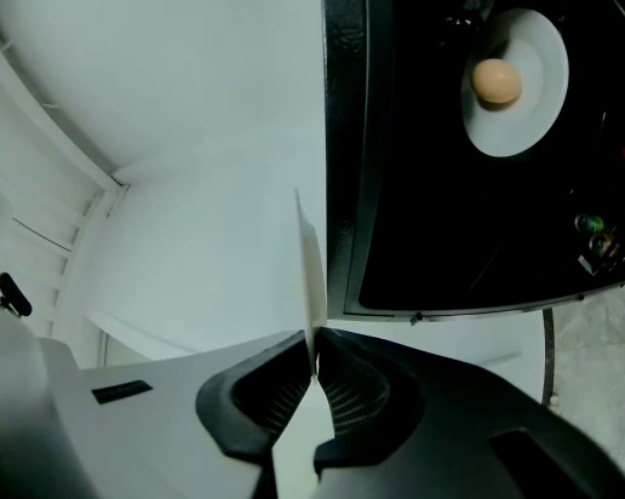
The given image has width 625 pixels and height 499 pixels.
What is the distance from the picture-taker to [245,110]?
666 mm

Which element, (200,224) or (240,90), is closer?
(240,90)

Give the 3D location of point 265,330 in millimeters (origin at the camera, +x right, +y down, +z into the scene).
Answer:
(-163, 281, 607)

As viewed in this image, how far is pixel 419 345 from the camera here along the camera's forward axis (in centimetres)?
51.7

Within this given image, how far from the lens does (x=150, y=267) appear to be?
771 mm

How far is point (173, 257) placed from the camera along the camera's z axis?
769 mm

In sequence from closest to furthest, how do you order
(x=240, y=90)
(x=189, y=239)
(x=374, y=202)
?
1. (x=374, y=202)
2. (x=240, y=90)
3. (x=189, y=239)

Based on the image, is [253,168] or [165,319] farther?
[253,168]

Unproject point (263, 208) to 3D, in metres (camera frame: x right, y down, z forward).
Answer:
(-0.219, -0.179, 0.790)

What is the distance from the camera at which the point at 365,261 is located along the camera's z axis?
14.7 cm

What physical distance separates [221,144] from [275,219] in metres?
0.549

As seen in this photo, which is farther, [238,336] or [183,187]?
[183,187]

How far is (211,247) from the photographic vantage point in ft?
2.480

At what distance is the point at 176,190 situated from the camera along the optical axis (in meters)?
0.948

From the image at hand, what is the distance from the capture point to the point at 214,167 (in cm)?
95.7

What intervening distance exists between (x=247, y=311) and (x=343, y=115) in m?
0.680

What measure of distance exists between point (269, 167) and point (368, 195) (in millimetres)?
899

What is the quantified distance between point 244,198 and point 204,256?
1.064 feet

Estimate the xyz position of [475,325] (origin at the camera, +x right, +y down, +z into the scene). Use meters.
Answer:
(0.581, 0.281, 0.499)

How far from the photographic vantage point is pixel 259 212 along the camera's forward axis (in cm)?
78.5

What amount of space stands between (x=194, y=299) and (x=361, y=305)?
740 mm

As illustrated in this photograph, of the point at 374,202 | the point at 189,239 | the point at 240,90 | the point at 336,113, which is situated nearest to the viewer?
the point at 336,113

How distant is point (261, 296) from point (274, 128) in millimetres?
738
